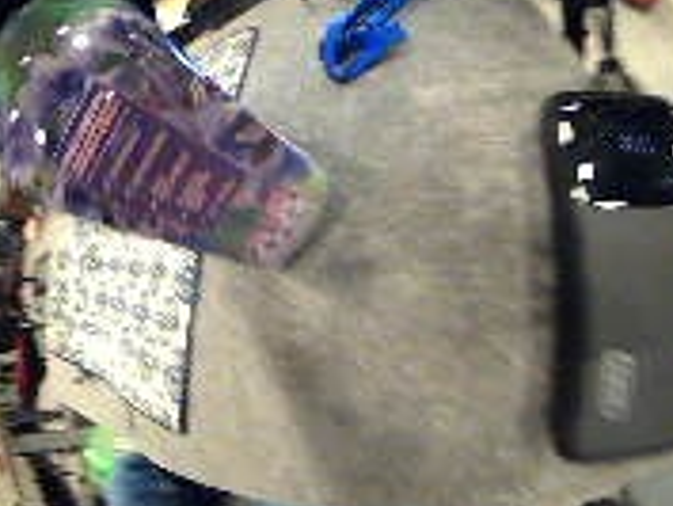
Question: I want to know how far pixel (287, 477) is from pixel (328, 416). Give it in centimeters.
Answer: 4.3 centimeters

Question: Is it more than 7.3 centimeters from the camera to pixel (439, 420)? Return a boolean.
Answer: true

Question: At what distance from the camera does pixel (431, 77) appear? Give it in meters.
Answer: 0.160 meters

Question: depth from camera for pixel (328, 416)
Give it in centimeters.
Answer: 12.9 centimeters

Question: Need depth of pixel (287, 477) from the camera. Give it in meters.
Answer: 0.124 meters

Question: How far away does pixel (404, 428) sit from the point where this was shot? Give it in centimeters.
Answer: 11.4 centimeters

